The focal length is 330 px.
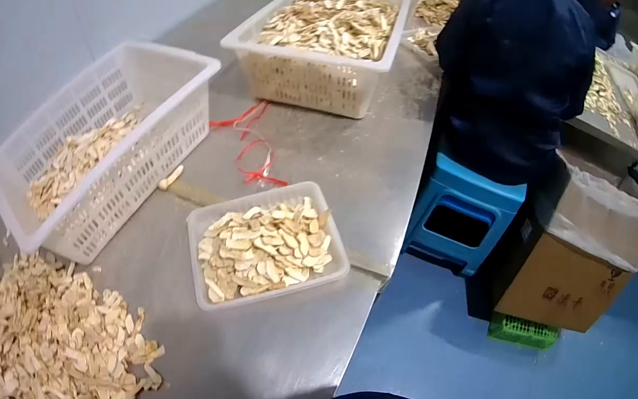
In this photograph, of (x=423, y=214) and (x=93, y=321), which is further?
(x=423, y=214)

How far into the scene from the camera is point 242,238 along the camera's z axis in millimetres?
525

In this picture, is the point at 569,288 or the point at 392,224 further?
the point at 569,288

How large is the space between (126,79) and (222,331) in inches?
29.77

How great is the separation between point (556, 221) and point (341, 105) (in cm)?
79.1

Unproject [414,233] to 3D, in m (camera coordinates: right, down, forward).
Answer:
(0.384, 0.139, 1.262)

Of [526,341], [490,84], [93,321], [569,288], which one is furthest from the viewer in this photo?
[526,341]

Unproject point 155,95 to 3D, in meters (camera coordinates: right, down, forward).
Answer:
(-0.484, -0.301, 0.837)

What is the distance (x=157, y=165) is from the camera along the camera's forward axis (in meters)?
0.630

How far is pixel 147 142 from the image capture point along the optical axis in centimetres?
55.5

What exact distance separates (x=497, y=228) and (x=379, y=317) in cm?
57.7

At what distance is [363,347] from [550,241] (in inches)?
31.02

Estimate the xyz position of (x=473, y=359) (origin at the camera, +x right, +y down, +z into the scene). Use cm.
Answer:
(64.1, 67.3, 112.3)

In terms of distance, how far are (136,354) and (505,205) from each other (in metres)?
1.100

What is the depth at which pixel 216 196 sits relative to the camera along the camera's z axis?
651 mm

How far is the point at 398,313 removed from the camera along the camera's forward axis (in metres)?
1.257

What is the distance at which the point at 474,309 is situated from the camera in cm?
124.8

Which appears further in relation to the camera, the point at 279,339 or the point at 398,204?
the point at 398,204

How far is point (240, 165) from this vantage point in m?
0.696

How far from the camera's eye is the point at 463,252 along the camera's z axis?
1214mm

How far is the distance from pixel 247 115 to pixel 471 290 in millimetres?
1156

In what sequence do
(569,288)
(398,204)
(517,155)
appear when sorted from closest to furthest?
(398,204), (517,155), (569,288)

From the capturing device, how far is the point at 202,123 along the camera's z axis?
0.709 metres
